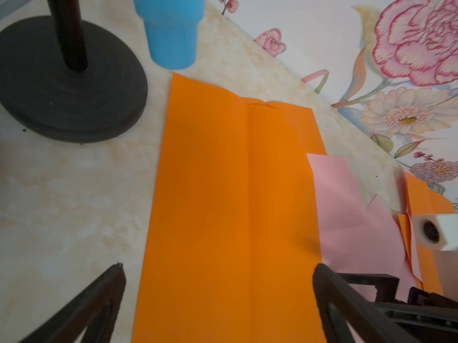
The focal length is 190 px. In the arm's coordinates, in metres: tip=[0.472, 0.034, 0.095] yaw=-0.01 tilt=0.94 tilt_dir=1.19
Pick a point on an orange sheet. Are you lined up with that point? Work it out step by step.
Orange sheet: pixel (232, 257)
Going straight down, the gripper lands at: (177, 266)
Offset right in the image ≈ 0.052 m
Offset up in the image ≈ 0.006 m
Image right, in the arm's axes = (cos(yaw), sin(yaw)) = (cos(-0.01), sin(-0.01)) = (1.000, -0.010)
Image up, in the arm's axes = (-sin(yaw), cos(yaw)) = (0.010, 1.000)
Move = offset right × image right + offset up × image up = 0.052 × (1.000, -0.010) + 0.006 × (0.010, 1.000) = (0.052, 0.005) m
Target = tip + move = (0.472, 0.034) + (0.052, 0.005) = (0.524, 0.039) m
Length of the move = √(0.052² + 0.005²) = 0.052 m
Lined up (within 0.02 m)? 0.052 ≥ 0.02, so no
